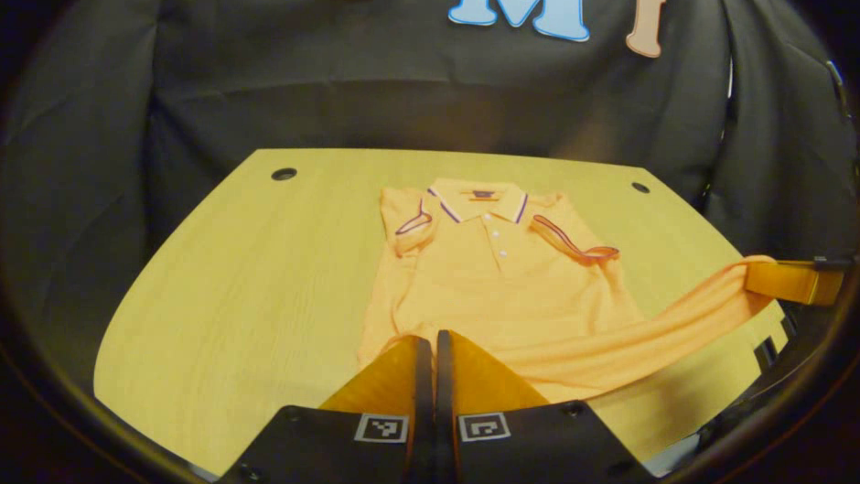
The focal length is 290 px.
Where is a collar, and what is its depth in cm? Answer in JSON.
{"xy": [450, 188], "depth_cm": 55.4}
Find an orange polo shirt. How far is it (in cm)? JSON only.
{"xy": [499, 268], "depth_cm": 38.2}
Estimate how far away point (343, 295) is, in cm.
32.3
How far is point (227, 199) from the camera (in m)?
0.478
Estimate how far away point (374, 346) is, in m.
0.264
